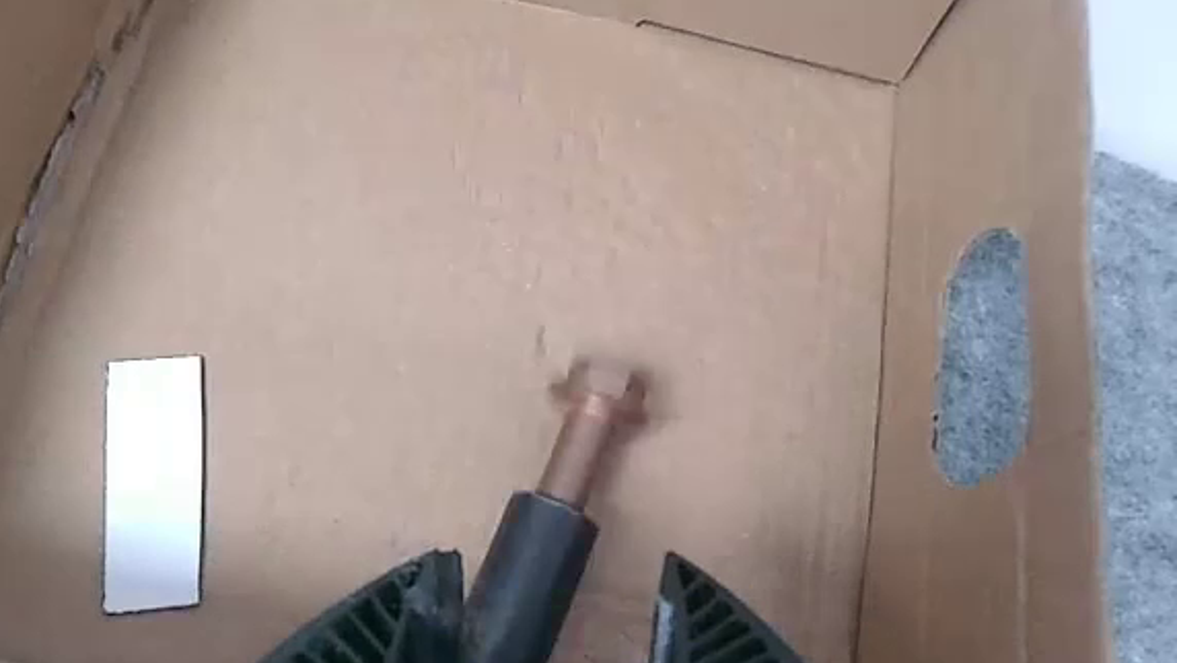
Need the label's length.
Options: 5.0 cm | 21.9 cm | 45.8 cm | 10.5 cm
5.0 cm
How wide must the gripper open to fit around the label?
1.9 cm
